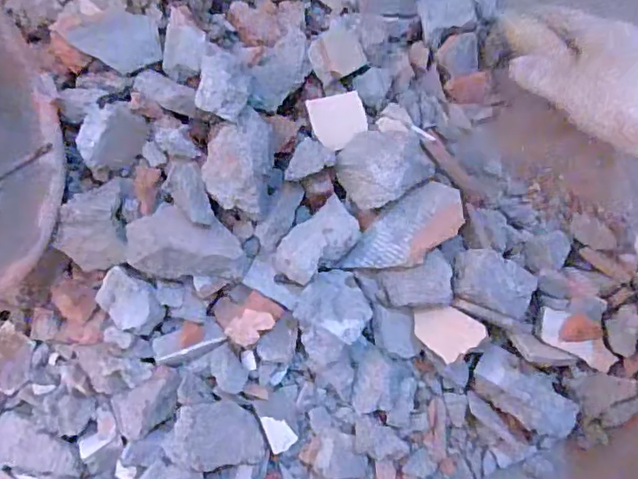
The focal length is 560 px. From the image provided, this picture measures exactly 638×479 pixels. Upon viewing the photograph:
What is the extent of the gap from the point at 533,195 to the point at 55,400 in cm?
44.7

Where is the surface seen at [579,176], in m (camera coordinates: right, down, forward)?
(0.239, -0.058, 0.515)

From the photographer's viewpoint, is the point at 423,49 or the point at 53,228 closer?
the point at 53,228

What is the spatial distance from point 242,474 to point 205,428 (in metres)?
0.055

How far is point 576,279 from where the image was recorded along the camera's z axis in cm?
47.8

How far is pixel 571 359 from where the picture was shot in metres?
0.468

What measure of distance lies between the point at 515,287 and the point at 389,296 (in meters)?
0.101

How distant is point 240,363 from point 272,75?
236 millimetres

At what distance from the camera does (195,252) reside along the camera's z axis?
0.420m

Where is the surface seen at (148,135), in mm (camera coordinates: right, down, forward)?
(-133, -81, 436)

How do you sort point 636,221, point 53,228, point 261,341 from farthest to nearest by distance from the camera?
point 636,221, point 261,341, point 53,228

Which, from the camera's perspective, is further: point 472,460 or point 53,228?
point 472,460

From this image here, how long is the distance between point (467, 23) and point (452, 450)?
0.376 metres

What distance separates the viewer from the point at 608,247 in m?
0.499

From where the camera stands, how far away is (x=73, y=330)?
18.01 inches

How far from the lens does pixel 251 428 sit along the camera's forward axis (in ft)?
1.477

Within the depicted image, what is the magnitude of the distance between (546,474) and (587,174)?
0.880 feet

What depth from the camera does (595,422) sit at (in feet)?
1.579

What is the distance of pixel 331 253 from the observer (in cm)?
44.4

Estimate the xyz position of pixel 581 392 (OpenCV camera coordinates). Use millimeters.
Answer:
(220, 129, 472)

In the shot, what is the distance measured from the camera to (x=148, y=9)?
44.8 cm

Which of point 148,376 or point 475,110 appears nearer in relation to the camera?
point 148,376

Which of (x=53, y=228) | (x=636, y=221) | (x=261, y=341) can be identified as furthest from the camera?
(x=636, y=221)
